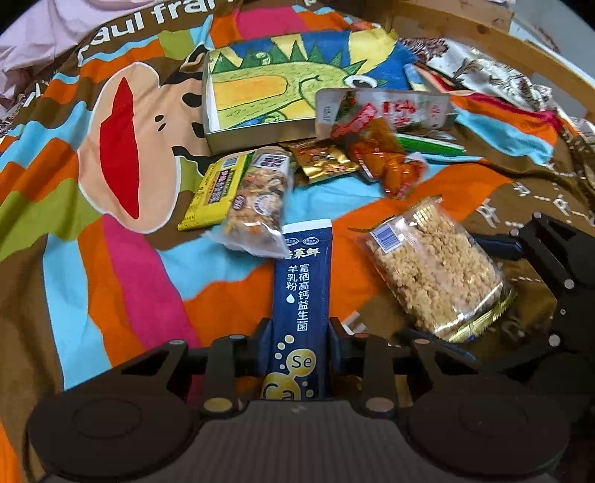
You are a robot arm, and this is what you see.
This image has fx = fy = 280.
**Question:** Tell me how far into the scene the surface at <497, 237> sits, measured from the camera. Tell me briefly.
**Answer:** Looks like 156 millimetres.

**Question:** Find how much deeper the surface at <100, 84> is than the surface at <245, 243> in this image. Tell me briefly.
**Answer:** About 100 millimetres further away.

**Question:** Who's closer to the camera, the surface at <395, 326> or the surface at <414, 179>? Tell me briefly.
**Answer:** The surface at <395, 326> is closer to the camera.

